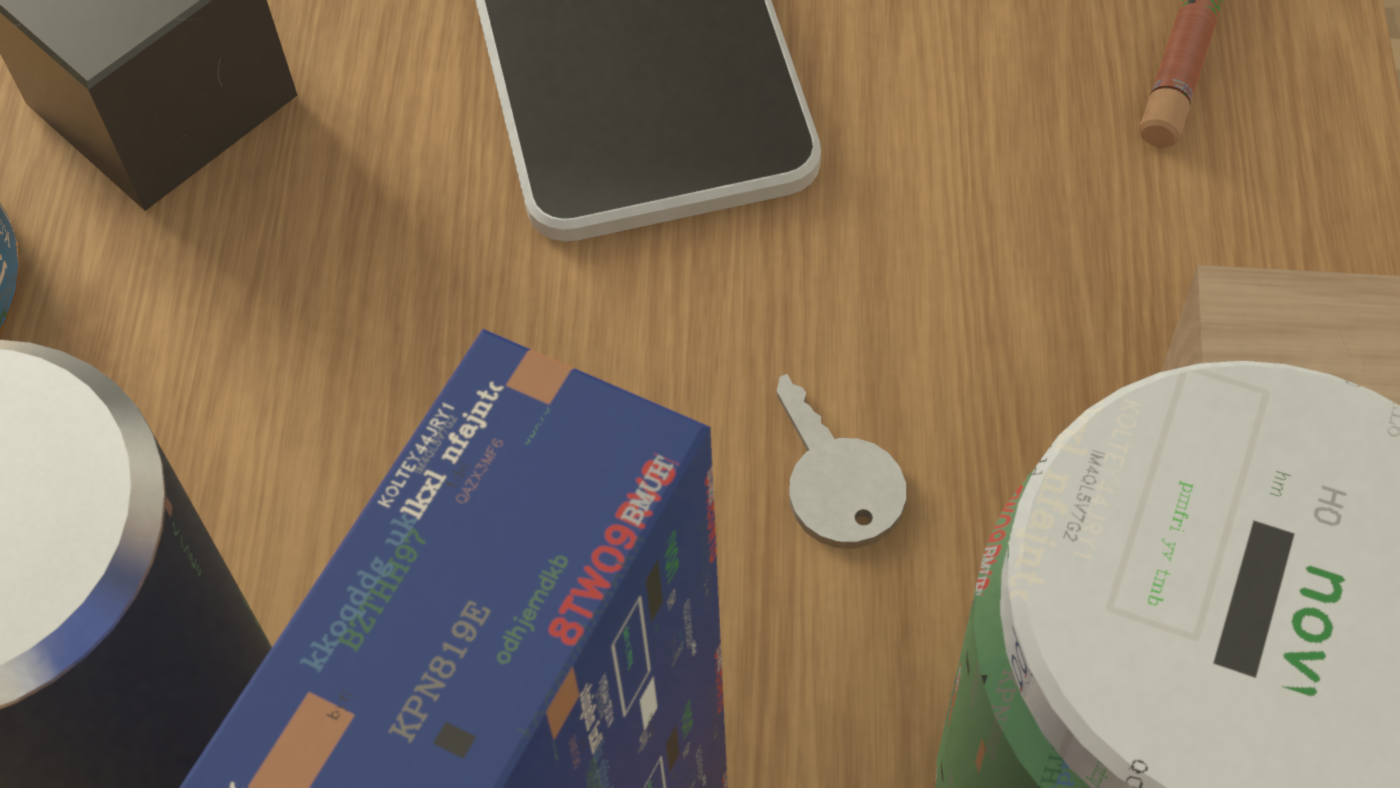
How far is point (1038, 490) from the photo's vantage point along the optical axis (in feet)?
1.00

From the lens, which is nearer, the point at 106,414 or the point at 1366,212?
the point at 106,414

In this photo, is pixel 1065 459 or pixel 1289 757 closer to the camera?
pixel 1289 757

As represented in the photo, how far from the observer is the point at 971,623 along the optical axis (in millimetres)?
323

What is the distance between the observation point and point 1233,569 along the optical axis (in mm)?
298

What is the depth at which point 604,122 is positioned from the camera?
0.47m

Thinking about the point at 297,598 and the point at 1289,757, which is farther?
the point at 297,598

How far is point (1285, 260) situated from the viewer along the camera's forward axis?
1.502 ft

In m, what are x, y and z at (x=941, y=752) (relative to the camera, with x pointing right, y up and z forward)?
(0.047, -0.069, 0.377)

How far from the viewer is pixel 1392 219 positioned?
0.46 metres

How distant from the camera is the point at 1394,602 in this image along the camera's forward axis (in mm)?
295

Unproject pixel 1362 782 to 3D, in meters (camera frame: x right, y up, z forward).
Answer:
(0.095, -0.056, 0.281)

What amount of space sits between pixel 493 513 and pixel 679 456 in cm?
2.4

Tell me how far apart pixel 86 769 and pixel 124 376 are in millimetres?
156

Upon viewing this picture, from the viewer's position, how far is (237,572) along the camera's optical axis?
1.393 ft

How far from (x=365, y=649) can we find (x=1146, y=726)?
12.0 centimetres

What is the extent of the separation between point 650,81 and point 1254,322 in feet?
0.54
